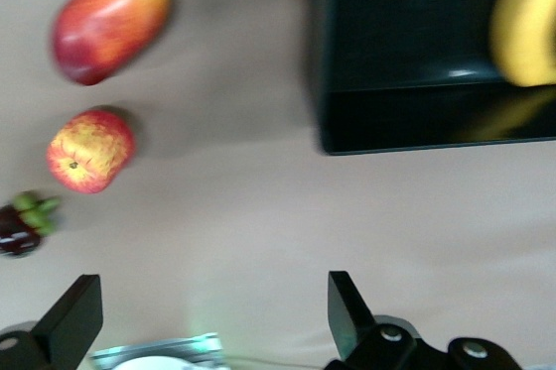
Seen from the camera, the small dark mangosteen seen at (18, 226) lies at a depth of 39.9 cm.
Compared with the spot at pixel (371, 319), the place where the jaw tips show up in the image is higher.
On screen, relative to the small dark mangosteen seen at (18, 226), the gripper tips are lower.
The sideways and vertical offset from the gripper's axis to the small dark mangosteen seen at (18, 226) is 22.3 cm to the left and 5.3 cm down.
